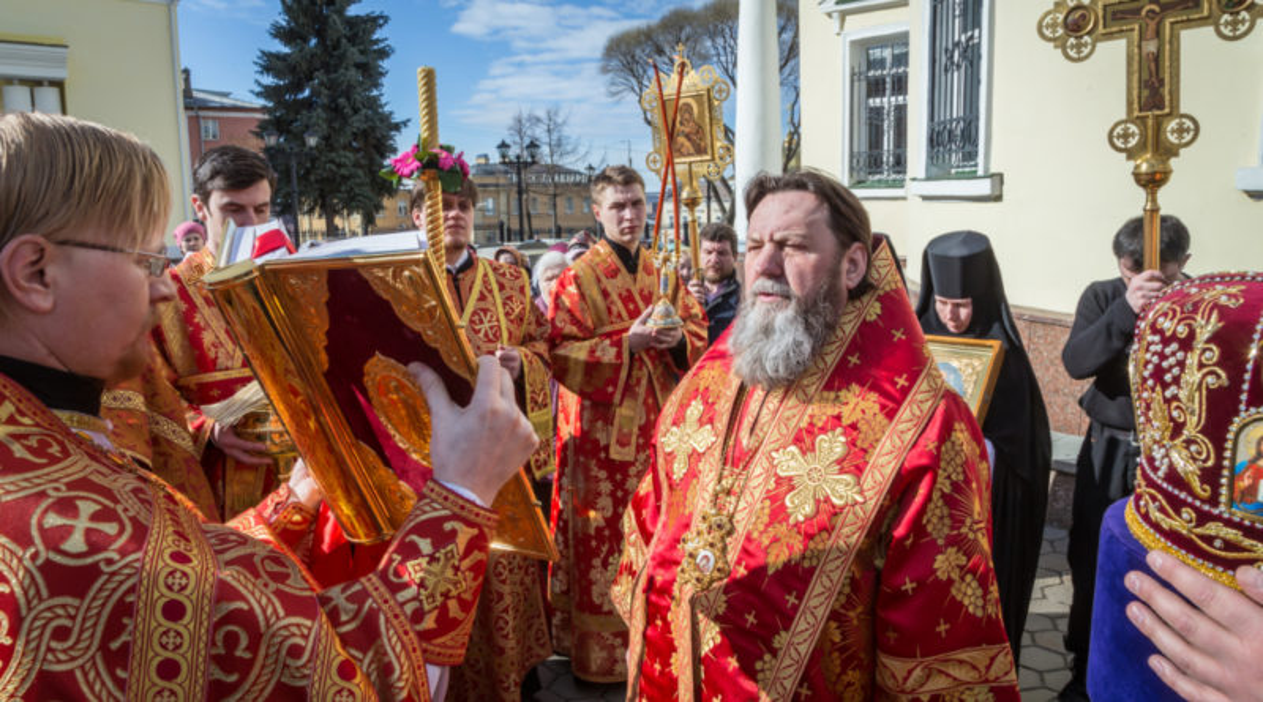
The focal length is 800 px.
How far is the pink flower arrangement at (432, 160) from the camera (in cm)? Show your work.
Edge pixels: (389, 159), (469, 176)
Physical size ≈ 18.7 cm
Apparent size = √((469 - 389)² + (176 - 159)²) = 82 px
Distance from the camera = focal length × physical size / apparent size = 800 × 18.7 / 82 = 182.4 cm
